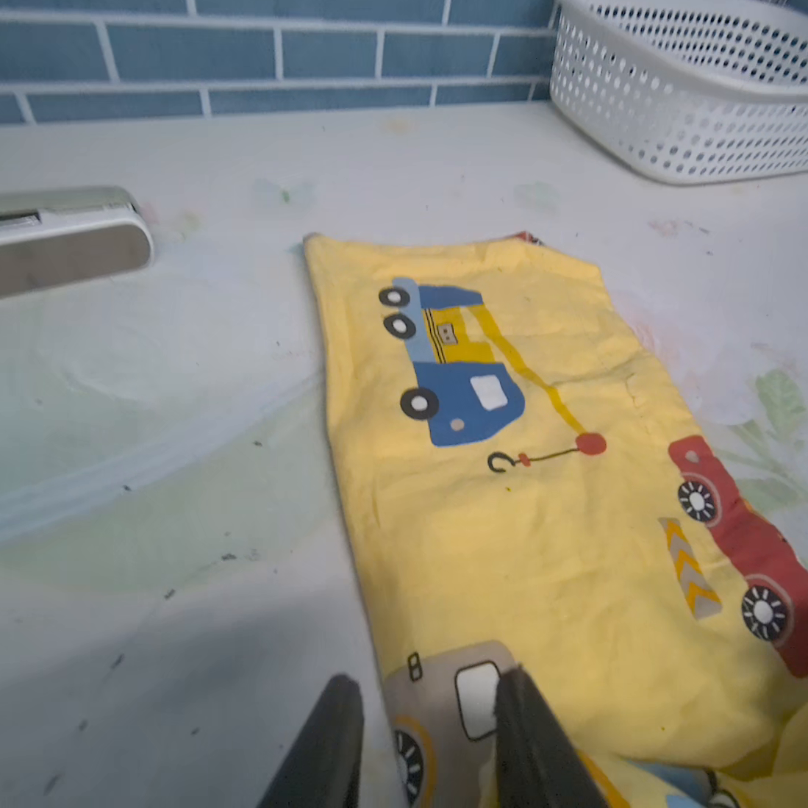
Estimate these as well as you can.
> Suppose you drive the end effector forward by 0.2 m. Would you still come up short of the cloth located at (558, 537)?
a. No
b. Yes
a. No
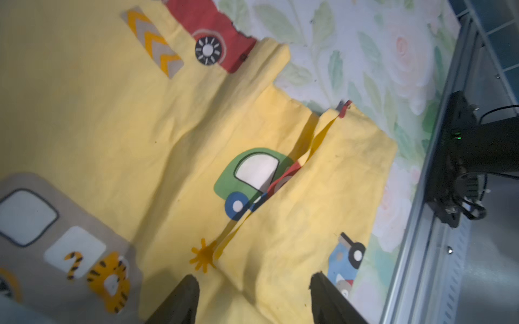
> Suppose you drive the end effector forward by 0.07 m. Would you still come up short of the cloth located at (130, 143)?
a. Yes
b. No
b. No
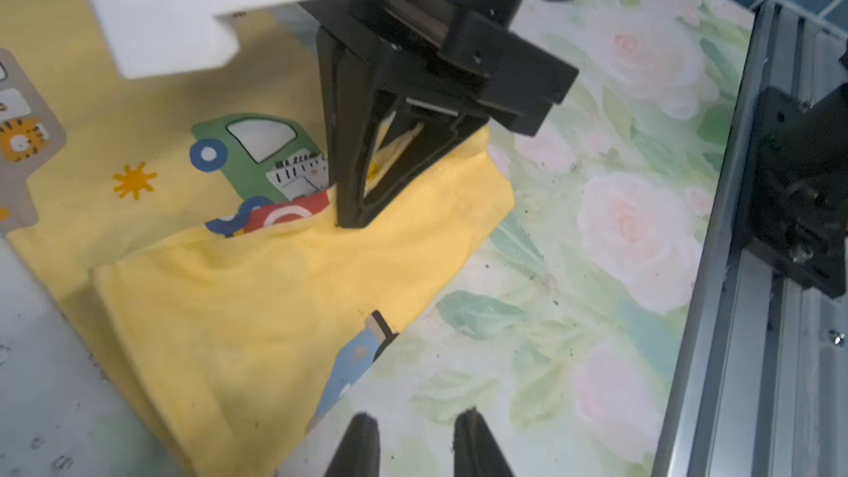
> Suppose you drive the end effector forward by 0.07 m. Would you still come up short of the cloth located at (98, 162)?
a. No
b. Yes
b. Yes
